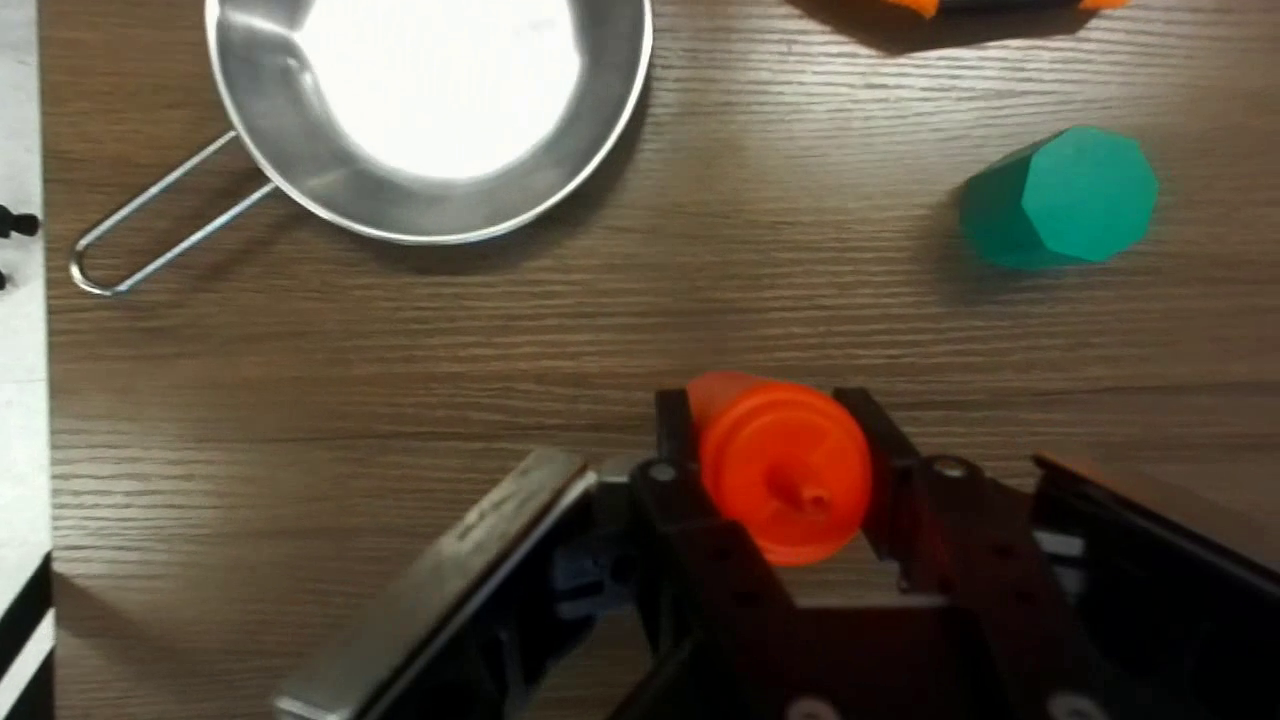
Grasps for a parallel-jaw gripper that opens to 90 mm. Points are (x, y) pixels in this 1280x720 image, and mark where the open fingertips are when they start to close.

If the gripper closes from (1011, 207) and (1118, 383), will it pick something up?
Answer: No

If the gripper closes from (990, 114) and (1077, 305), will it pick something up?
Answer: Yes

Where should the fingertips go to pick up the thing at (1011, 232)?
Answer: [[1012, 118], [1058, 301]]

